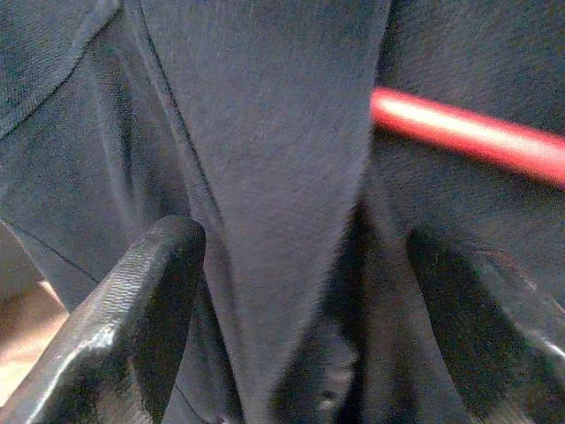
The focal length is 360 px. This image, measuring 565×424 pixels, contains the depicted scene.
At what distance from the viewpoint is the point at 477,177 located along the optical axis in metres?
0.088

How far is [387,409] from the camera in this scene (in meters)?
0.122

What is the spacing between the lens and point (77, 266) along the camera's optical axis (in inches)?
5.95

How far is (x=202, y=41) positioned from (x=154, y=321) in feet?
0.210

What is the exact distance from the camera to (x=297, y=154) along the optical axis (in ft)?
0.266

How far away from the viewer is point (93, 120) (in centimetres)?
12.0

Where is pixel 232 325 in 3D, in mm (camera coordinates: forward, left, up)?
(108, 15, -34)

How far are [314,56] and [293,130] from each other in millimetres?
17

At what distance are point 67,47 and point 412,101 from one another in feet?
0.346

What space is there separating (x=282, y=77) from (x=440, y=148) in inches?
1.64

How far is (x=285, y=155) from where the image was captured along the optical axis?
0.082 metres

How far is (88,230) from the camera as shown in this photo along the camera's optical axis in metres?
0.142

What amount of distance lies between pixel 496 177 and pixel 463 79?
0.025m

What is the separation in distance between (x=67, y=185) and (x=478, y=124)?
0.450ft

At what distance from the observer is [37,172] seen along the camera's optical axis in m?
0.133

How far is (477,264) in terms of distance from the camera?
0.226 feet

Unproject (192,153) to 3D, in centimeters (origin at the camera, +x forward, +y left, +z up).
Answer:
(9.7, 2.5, 1.6)

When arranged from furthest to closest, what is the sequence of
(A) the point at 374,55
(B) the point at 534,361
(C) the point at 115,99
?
(C) the point at 115,99
(A) the point at 374,55
(B) the point at 534,361

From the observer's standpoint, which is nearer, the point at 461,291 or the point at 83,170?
the point at 461,291

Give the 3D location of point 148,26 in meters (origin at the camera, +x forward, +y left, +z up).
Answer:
(0.093, 0.035, 0.049)

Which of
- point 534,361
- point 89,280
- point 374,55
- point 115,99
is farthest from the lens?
point 89,280

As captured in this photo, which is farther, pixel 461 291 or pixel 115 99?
pixel 115 99
